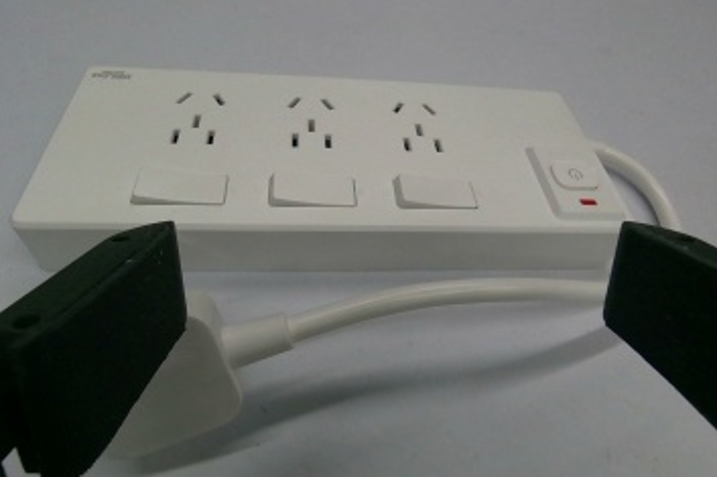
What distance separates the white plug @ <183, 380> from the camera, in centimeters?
About 10.9 cm.
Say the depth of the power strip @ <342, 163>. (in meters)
0.166 m.
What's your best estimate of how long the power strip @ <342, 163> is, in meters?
I'd guess 0.249 m.
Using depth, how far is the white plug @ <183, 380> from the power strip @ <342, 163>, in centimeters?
It comes to 9.2 cm.
